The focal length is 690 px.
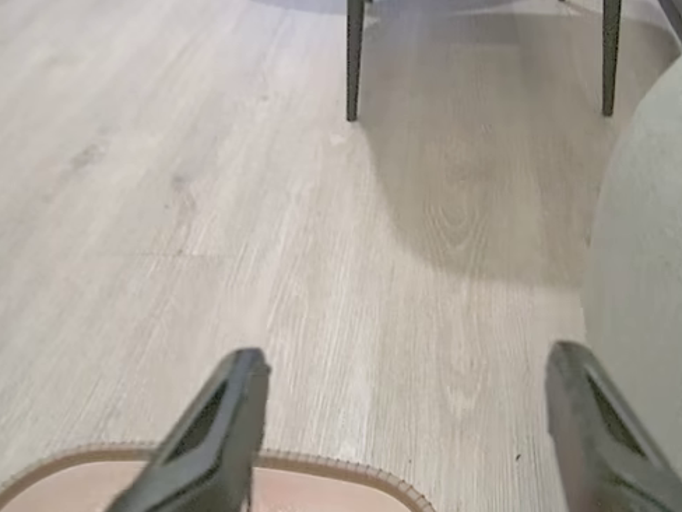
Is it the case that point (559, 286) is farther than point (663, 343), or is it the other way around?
point (559, 286)

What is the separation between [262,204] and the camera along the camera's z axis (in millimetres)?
908

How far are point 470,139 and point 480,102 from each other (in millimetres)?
104

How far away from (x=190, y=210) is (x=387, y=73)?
0.44m

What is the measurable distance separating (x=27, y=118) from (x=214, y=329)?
63.2 cm

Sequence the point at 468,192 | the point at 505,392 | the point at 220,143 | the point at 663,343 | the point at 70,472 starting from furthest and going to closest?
the point at 220,143 → the point at 468,192 → the point at 505,392 → the point at 70,472 → the point at 663,343

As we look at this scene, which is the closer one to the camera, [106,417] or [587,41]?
[106,417]

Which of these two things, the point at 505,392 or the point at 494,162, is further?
the point at 494,162

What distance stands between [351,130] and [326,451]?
1.785 ft

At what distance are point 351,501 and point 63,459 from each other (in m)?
0.18

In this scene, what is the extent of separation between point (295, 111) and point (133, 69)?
14.36 inches

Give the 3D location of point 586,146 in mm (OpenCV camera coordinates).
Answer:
(342, -154, 932)

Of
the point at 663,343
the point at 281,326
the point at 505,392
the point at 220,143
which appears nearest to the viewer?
the point at 663,343

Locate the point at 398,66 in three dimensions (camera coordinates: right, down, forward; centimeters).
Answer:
(10.0, -32.4, 116.4)

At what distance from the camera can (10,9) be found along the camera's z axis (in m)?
1.56

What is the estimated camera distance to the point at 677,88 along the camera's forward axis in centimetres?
42.9

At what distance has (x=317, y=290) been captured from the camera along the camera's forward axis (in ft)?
2.54

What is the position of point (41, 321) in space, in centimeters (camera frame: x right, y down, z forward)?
(-32.8, 7.1, 78.6)

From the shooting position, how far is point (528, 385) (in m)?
0.64

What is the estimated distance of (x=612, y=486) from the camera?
3.18 inches

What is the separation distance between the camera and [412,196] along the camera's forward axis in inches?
34.91

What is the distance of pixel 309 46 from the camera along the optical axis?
1259 mm

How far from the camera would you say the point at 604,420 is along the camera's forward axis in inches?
3.56
